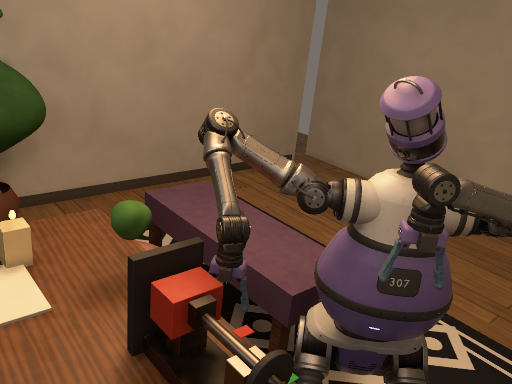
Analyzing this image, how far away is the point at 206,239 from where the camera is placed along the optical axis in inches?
89.00

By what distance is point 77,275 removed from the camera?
1.47 m

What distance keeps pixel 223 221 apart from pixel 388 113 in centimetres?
48.1

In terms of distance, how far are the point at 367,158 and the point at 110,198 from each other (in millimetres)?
2723

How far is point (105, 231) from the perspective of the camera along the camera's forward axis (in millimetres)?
1761

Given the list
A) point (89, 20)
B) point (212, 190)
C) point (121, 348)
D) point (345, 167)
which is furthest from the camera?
point (345, 167)

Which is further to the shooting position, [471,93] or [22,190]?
[471,93]

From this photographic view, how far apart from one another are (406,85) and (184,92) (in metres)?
3.17

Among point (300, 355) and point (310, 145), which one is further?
point (310, 145)

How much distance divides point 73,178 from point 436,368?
2916 millimetres

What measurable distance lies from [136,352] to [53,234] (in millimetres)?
742

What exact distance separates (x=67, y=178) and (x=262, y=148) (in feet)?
9.19

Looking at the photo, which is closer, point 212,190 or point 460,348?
point 460,348

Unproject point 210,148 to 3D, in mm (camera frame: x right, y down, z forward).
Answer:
(-119, -114, 1201)

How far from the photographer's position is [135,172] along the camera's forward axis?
402.1 cm

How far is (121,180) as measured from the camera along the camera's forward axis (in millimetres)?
3958

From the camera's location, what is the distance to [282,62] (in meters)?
4.70

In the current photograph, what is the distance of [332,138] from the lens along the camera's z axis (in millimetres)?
5300

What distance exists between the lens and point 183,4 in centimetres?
377.1

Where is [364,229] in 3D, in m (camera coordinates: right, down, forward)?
(0.307, 0.106, 1.295)

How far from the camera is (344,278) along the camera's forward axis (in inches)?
51.91

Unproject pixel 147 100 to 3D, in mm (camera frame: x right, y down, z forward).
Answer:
(-915, -772, 3858)

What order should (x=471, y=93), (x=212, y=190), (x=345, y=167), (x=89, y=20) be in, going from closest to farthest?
(x=212, y=190)
(x=89, y=20)
(x=471, y=93)
(x=345, y=167)
